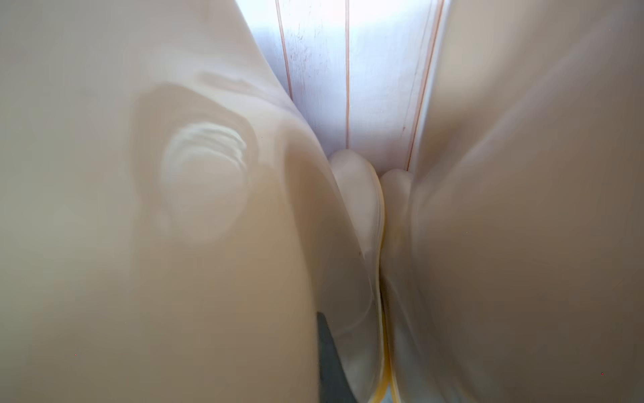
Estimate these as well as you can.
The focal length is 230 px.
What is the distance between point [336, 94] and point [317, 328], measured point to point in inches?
approximately 9.4 inches
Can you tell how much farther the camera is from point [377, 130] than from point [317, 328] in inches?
approximately 7.5 inches
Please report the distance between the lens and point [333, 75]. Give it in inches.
approximately 9.7 inches
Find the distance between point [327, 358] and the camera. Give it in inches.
approximately 2.7 inches
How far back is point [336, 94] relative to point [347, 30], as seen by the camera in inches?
approximately 1.7 inches
